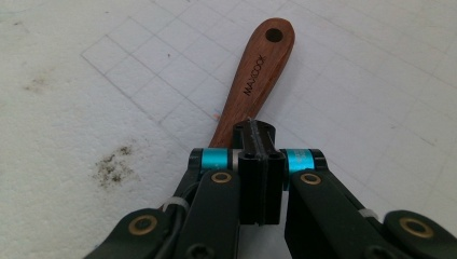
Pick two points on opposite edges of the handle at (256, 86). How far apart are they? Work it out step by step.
Actual span ≈ 1.7 cm
Endpoints: (234, 77), (269, 92)
Span in pixels = √((269 − 234)² + (92 − 77)²) = 38 px
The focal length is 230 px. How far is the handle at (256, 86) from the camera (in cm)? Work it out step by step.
Depth = focal length × actual span ÷ span in pixels = 230 × 1.7 ÷ 38 = 10.3 cm
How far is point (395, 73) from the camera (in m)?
0.13
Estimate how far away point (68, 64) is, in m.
0.14
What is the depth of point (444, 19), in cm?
14.7
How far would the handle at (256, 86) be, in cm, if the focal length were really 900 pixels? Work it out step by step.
Depth = focal length × actual span ÷ span in pixels = 900 × 1.7 ÷ 38 = 40.3 cm
